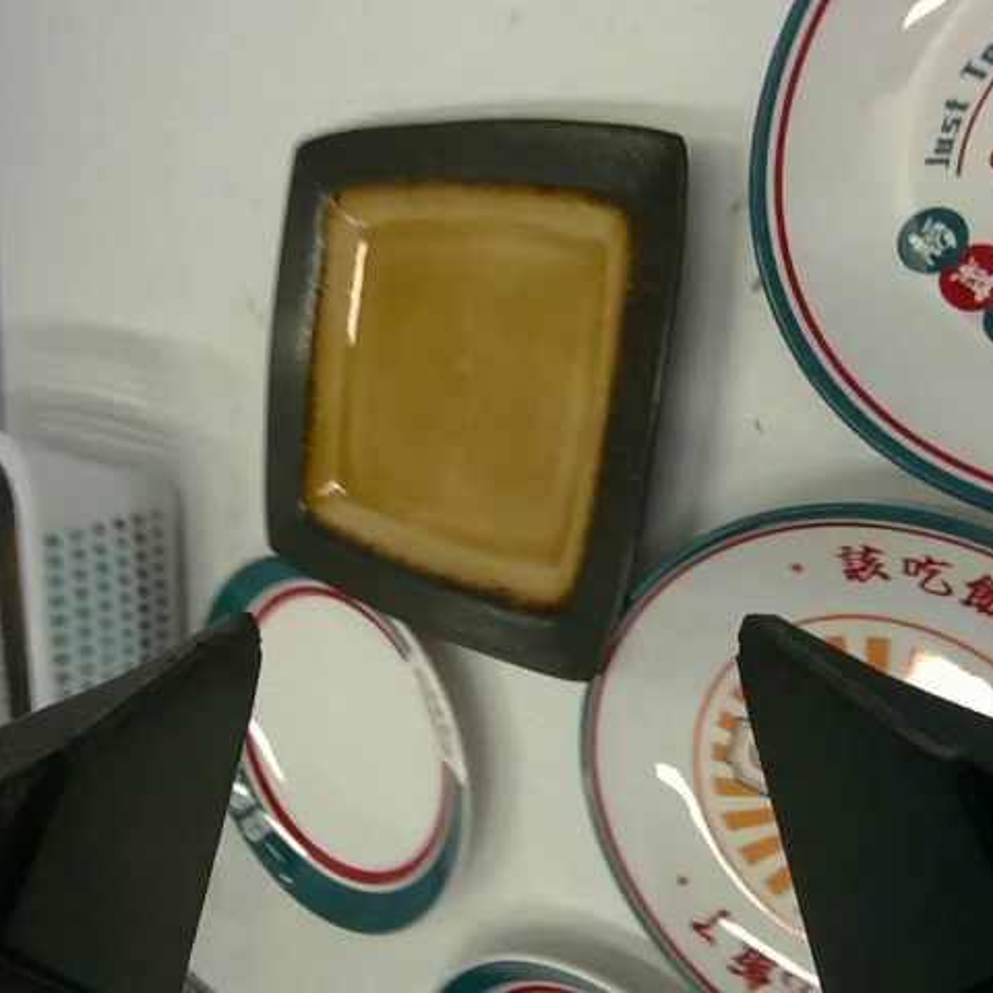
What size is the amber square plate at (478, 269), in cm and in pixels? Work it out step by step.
Real size ≈ 20.3 cm
Edges: (432, 631), (498, 120)
Size in pixels = √((498 − 432)² + (631 − 120)²) = 515 px
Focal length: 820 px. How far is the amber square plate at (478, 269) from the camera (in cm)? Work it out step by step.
Depth = focal length × real size ÷ size in pixels = 820 × 20.3 ÷ 515 = 32.3 cm
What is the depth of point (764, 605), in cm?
28.4
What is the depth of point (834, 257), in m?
0.252
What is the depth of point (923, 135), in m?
0.238
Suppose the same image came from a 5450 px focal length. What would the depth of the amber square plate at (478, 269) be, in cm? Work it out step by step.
Depth = focal length × real size ÷ size in pixels = 5450 × 20.3 ÷ 515 = 214.8 cm
